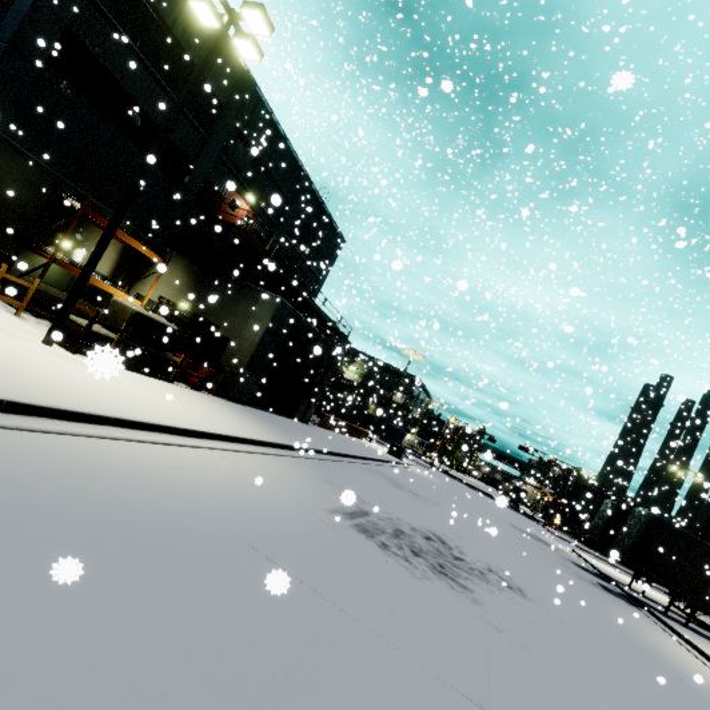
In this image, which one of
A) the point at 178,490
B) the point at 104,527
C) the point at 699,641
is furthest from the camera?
the point at 699,641

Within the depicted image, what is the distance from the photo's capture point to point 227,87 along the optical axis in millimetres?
22126

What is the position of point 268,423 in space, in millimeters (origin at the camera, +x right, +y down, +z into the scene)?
(-3476, 2820, 17004)

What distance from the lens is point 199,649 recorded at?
3.23m

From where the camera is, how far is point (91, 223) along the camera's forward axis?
725 inches

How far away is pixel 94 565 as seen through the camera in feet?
11.9

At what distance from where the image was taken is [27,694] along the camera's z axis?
2.24 meters

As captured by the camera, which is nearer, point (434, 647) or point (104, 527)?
point (104, 527)

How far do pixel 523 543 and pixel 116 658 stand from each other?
80.2 feet

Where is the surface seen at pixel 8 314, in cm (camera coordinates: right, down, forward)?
(-986, -111, 1222)

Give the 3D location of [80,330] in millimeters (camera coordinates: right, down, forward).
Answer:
(-7164, -602, 11180)

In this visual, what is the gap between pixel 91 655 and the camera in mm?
2693

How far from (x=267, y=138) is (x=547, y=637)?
87.9 ft

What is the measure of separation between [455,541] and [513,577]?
1950 millimetres

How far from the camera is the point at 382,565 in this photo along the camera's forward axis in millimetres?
7478

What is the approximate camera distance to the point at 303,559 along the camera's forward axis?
600 centimetres

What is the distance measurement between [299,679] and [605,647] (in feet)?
31.6

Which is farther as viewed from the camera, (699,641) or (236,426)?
(699,641)

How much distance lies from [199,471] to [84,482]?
105 inches

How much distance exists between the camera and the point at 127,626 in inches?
122

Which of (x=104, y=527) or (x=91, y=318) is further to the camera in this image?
(x=91, y=318)

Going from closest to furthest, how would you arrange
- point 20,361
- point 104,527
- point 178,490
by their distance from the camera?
point 104,527
point 178,490
point 20,361

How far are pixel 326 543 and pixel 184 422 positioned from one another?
4.49m
